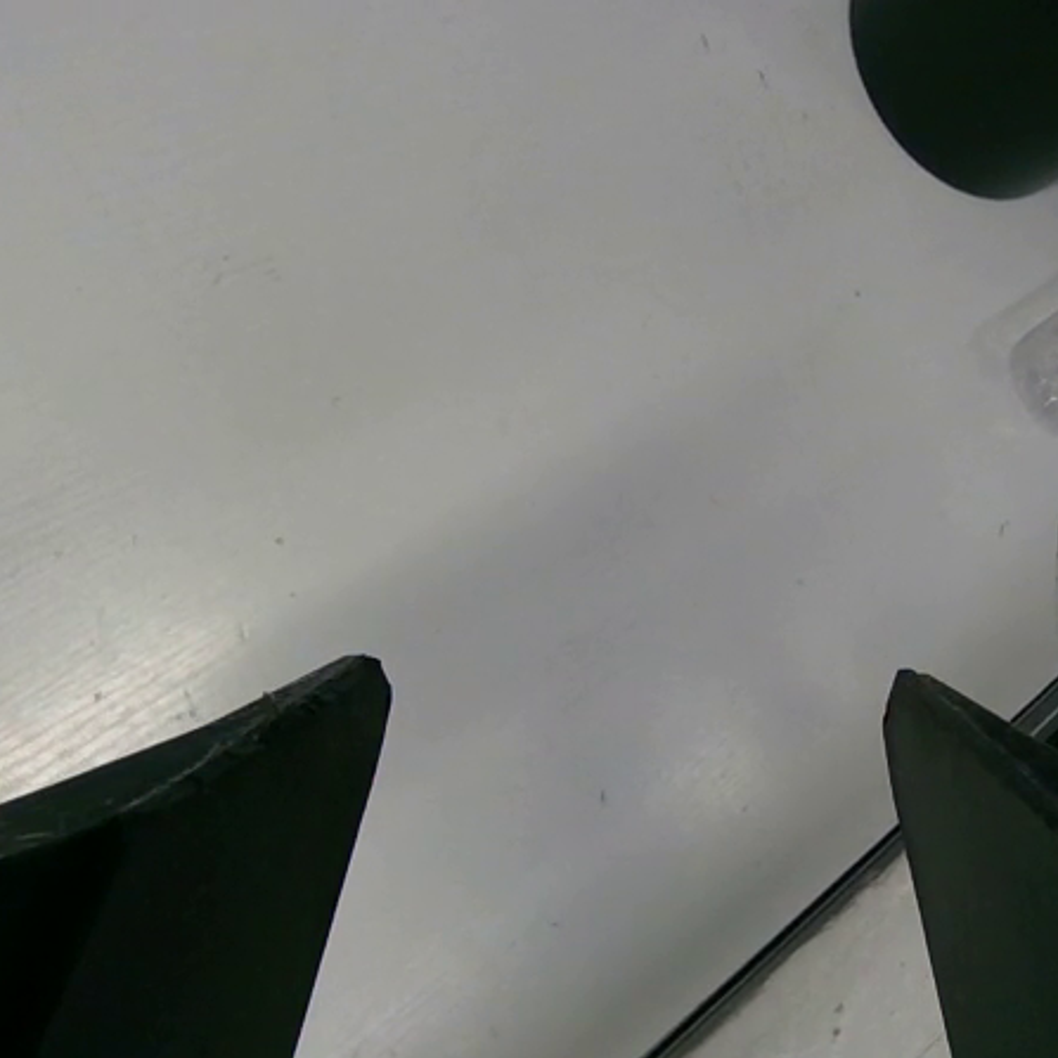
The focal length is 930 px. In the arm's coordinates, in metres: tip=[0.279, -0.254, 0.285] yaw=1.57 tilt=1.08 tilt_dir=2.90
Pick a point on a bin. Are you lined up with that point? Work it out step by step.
Bin: pixel (1049, 98)
Where the gripper would land if lowered straight down: (402, 697)
Gap right in the image: about 0.279 m
Gap up in the image: about 0.295 m
Image right, in the arm's axes = (cos(yaw), sin(yaw)) = (cos(1.57), sin(1.57)) = (0.001, 1.000)
Image up, in the arm's axes = (-sin(yaw), cos(yaw)) = (-1.000, 0.001)
Move = gap right * image right + gap up * image up = 0.279 * (0.001, 1.000) + 0.295 * (-1.000, 0.001) = (-0.295, 0.279) m
Goal = tip + move = (0.279, -0.254) + (-0.295, 0.279) = (-0.016, 0.025) m
Distance to move = sqrt((-0.295)^2 + 0.279^2) = 0.406 m
Lined up (within 0.02 m)? 0.406 >= 0.02, so no
